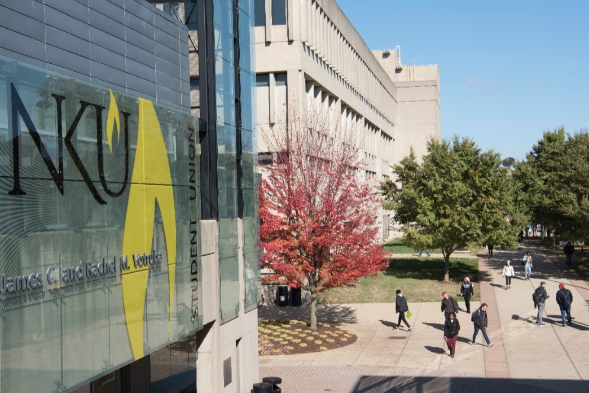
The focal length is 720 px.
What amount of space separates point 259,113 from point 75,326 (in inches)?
990

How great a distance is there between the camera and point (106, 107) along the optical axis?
9.74m

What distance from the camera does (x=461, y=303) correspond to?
30.7m

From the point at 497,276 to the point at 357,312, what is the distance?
43.3 ft

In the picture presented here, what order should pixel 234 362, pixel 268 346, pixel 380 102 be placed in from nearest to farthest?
pixel 234 362 < pixel 268 346 < pixel 380 102

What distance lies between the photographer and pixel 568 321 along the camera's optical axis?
82.4 feet

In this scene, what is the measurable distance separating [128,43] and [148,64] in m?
0.79

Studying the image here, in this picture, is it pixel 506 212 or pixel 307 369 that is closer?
pixel 307 369

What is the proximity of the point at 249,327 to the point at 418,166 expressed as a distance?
25234 mm

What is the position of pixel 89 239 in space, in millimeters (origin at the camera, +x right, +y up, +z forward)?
(-2608, -552, 9234)

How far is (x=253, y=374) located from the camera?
16.2 meters

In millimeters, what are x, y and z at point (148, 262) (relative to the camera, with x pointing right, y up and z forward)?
(-2218, -1006, 10932)

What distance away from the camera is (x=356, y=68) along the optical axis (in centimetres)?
5009

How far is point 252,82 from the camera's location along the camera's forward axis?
1653 cm

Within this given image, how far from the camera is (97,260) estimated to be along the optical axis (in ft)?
30.8

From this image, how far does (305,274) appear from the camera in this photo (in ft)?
78.1

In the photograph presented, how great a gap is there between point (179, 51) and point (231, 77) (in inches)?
45.6

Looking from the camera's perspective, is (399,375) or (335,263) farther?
(335,263)

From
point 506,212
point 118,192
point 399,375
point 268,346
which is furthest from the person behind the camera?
point 506,212

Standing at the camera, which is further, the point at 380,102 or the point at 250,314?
the point at 380,102

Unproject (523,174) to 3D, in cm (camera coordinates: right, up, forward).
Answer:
(2092, 199, 6482)

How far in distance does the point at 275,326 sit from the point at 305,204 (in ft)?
16.4

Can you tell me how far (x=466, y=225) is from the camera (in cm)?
3535
